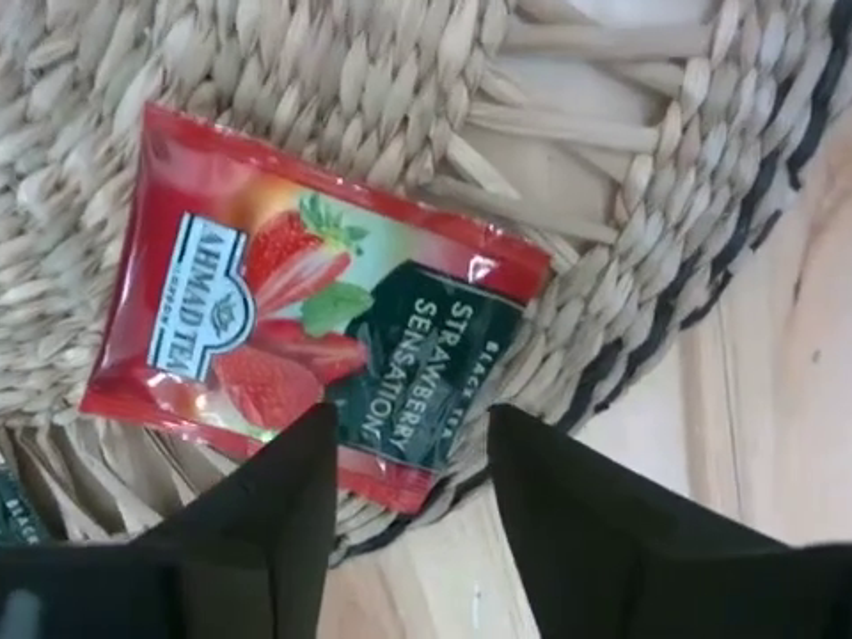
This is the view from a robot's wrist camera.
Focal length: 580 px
Compared with the jaws, the red strawberry sachet near (304,347) is off to the left.
